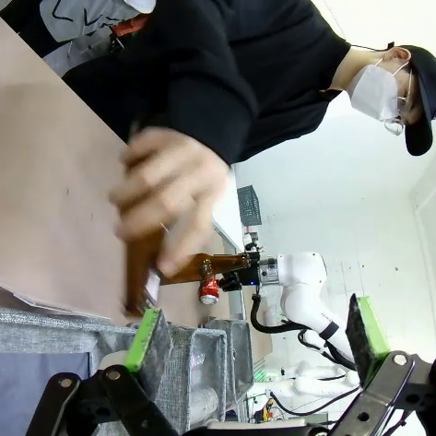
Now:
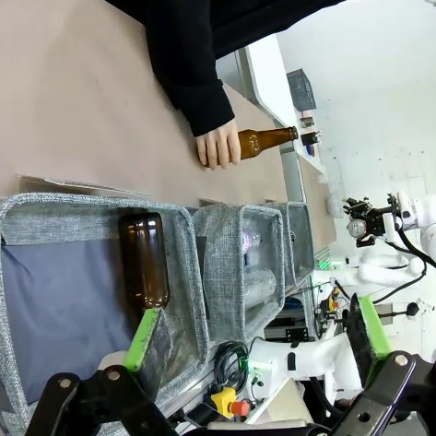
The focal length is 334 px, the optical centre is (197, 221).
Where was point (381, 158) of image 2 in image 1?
hidden
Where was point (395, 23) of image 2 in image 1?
[347, 142]
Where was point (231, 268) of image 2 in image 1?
[179, 390]
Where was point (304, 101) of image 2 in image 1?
[251, 217]
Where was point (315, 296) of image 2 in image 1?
[250, 407]
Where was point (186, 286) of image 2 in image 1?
hidden
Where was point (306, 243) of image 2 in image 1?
[246, 359]
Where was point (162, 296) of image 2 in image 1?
hidden
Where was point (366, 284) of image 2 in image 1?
[302, 395]
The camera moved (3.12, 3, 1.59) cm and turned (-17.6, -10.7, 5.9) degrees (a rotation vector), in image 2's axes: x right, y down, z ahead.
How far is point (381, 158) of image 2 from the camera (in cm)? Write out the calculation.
In image 1: hidden, so can't triangulate
Depth ≈ 317.5 cm
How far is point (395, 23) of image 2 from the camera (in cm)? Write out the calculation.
In image 1: (347, 142)
Lens distortion: too large to triangulate
Depth ≈ 205.1 cm
